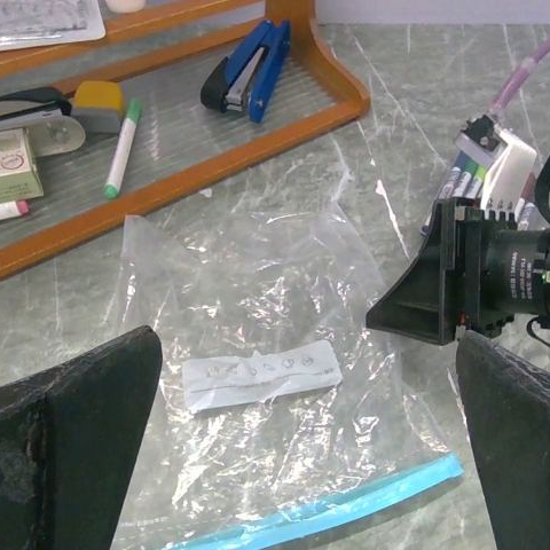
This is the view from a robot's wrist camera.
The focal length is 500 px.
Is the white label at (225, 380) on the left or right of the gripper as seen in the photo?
Left.
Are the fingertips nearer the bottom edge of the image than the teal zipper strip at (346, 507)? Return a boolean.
False.
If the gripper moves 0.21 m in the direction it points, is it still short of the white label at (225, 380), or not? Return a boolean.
False
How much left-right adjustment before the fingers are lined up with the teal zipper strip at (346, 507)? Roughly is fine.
0.02 m to the right.
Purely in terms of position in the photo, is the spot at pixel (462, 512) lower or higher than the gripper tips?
Lower.
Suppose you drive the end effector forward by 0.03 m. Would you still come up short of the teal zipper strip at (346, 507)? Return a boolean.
False
